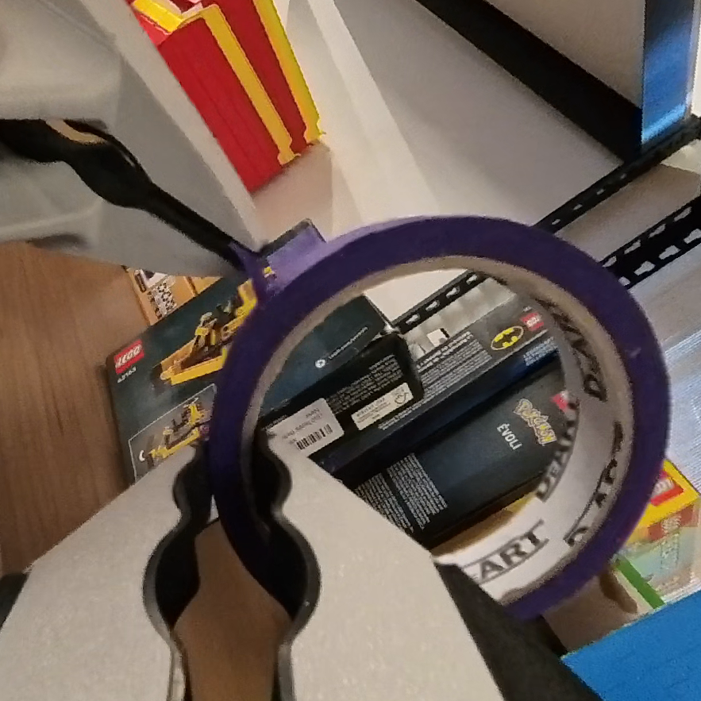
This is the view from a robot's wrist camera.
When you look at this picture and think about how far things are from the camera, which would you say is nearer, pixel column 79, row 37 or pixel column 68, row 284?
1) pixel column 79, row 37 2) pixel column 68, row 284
1
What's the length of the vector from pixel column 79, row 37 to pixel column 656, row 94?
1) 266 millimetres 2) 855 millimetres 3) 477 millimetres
2
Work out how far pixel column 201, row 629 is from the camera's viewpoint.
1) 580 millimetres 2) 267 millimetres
2
